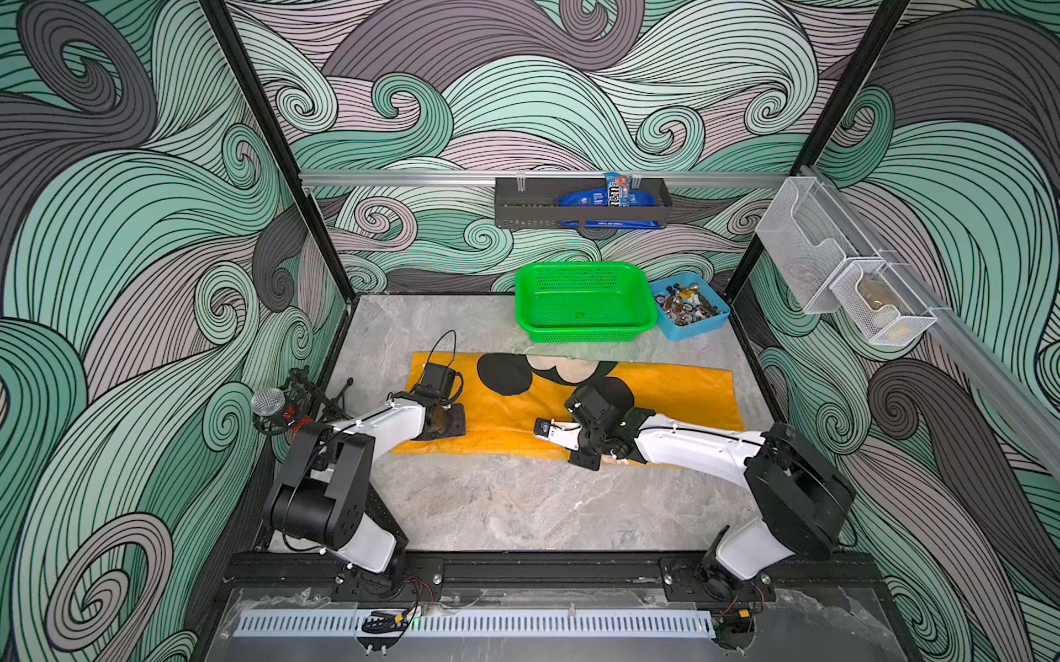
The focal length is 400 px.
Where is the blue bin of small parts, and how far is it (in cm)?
(687, 305), 119.9 cm
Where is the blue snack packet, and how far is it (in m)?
(618, 191), 0.915 m
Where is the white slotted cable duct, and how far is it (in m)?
(694, 624), 0.708 m
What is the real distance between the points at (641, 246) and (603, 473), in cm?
64.1
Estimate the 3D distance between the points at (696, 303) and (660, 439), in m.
0.74
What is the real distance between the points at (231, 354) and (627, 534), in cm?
85.7
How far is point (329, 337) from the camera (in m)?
1.17
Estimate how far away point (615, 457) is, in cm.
64.2
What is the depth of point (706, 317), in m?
1.16
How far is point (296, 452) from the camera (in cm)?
47.3
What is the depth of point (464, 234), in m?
1.12
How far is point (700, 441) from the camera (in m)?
0.54
